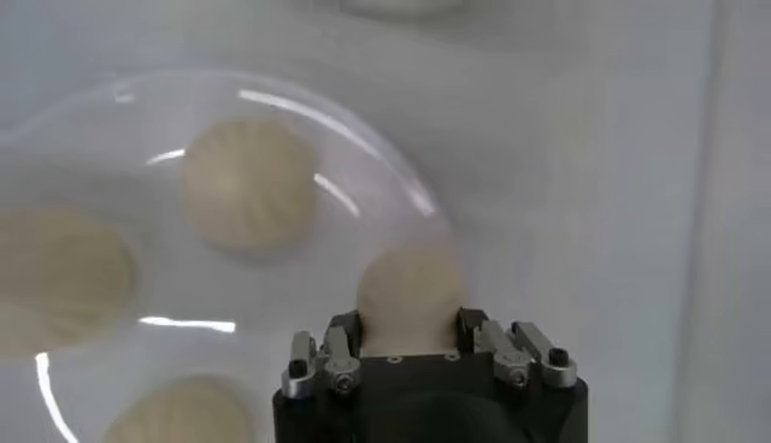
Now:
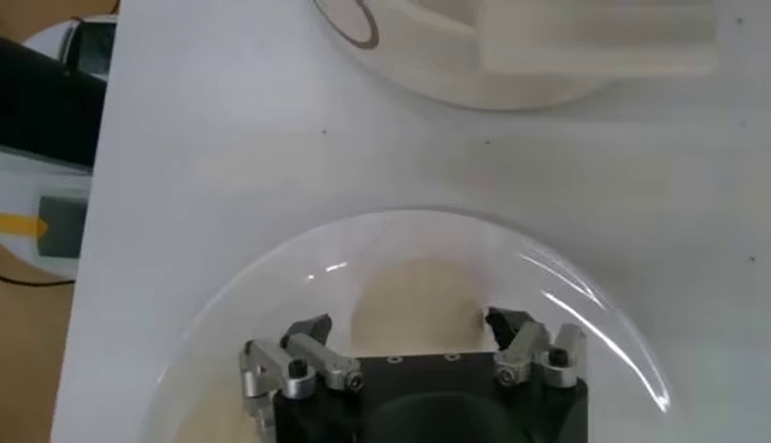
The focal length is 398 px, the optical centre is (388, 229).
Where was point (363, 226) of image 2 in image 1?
[209, 81]
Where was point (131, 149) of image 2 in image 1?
out of view
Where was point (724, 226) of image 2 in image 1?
[536, 148]
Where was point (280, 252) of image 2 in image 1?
[115, 90]
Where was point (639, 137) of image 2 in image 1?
[481, 60]
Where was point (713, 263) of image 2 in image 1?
[523, 176]
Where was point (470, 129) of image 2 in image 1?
[334, 20]
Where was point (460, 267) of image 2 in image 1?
[302, 139]
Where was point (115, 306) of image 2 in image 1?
out of view
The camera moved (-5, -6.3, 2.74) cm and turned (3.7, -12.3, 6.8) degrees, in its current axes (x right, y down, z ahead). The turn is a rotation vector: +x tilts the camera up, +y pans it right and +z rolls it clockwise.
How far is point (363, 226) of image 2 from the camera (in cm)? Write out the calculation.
Same point in image 1: (209, 81)
Lens distortion: small
Without the rotation = (209, 81) rotated by (-3.7, 12.3, -6.8) degrees = (293, 134)
Shift in y = 134 - 226 = -92 px
Pixels from centre = 134 - 229 = -95 px
Depth = (focal length · move down - pixels from centre · move ahead) / shift = (398 · (-6.3) - (-95) · 2.74) / (-92) = (-2507.4 - (-260.3)) / (-92) = -2247.1 / (-92) = 24.4 cm
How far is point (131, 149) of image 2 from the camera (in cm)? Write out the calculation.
Same point in image 1: out of view, so can't triangulate
Depth by eye ≈ 27.1 cm
